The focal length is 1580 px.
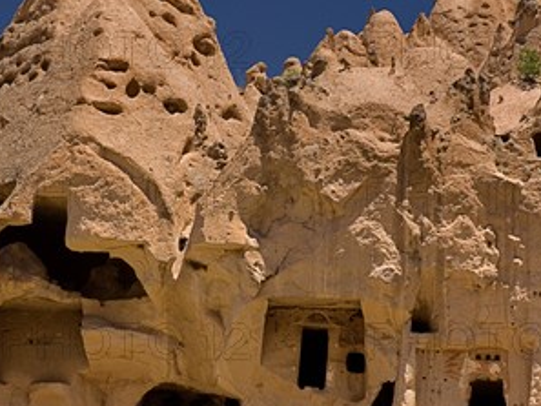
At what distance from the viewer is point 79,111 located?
94.2ft

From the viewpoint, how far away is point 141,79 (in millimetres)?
29985

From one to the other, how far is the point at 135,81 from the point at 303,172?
478cm

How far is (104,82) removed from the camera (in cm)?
2951

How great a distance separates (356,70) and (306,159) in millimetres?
2423

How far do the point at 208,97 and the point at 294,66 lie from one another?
6.94ft

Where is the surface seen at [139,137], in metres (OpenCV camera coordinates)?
(-2.40, -1.20, 28.81)

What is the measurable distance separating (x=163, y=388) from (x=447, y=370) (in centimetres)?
704

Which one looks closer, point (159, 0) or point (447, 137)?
point (447, 137)

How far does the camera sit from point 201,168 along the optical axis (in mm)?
28972

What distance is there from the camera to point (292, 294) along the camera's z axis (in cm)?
2669

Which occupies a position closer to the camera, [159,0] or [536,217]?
[536,217]

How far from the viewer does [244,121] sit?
32.5 meters

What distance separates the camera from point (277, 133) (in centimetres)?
2724

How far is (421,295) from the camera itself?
86.1ft

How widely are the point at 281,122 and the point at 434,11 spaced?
35.0 ft

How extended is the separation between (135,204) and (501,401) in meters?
7.29

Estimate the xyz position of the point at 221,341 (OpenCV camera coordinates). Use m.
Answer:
(-0.85, 2.41, 27.35)

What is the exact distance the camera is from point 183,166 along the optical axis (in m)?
28.9

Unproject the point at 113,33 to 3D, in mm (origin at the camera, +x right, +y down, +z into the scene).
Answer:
(-2995, -3241, 30104)

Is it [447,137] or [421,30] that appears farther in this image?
[421,30]
